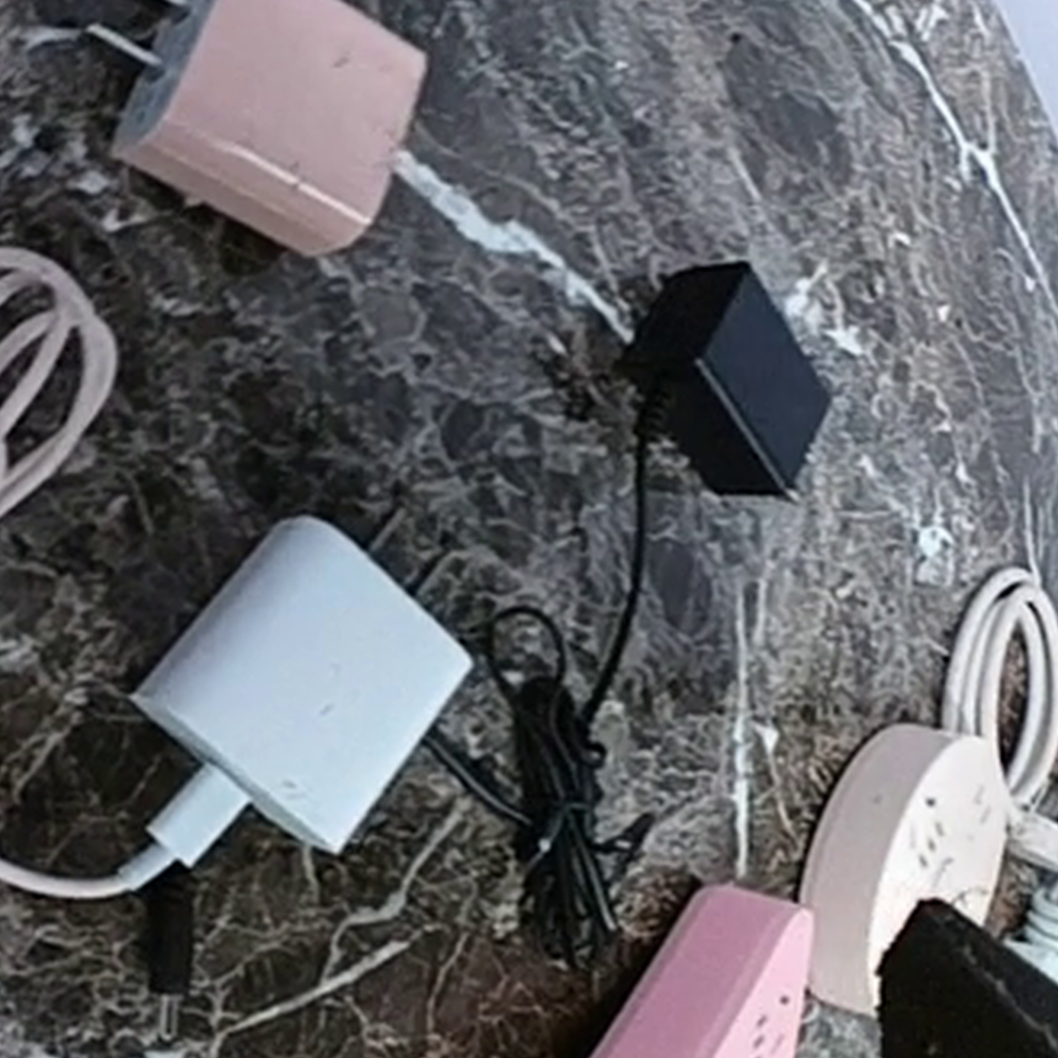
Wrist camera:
To drag a selection box from the center of the plug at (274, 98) to the center of the black adapter in top-origin pixel coordinates, would the y displacement be negative or positive?
positive

Which way does the plug slide in the picture if it's pulled toward the black adapter, left or right?
right

Moving your eyes upward from the bottom of the picture, which do you hit first: the plug or the black adapter?
the black adapter

Is it wrong to say that the plug sits left of the black adapter from the camera's point of view?
no

